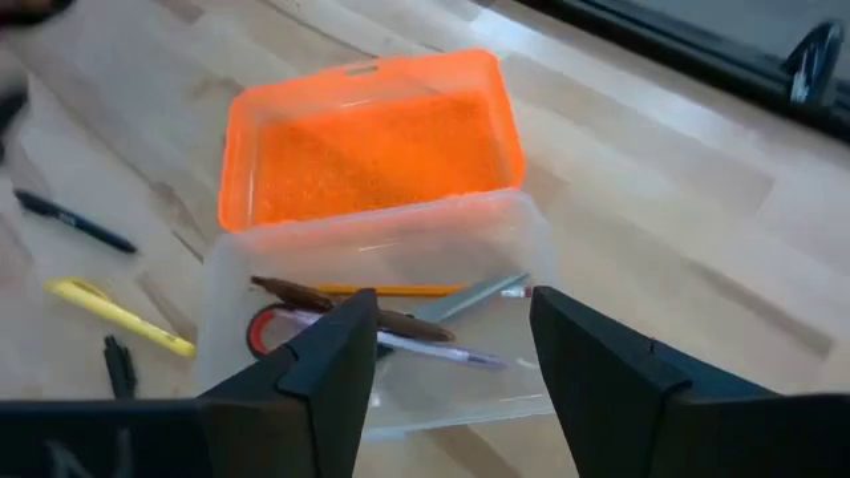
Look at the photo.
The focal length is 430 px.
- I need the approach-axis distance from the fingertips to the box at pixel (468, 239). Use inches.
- About 7.3 inches.
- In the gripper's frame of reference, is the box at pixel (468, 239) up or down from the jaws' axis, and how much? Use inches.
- Move 2.0 inches down.
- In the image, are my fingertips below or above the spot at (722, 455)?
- The fingertips appear above the spot at (722, 455) in the image.
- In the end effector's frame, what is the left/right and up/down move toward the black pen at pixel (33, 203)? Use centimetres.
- You'd move 33.6 centimetres left and 4.2 centimetres down.
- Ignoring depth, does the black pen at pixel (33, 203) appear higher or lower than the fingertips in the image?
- In the image, the black pen at pixel (33, 203) appears higher than the fingertips.
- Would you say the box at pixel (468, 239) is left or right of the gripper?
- Right, I think.
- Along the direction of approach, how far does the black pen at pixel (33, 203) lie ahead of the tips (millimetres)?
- Close to 248 millimetres.
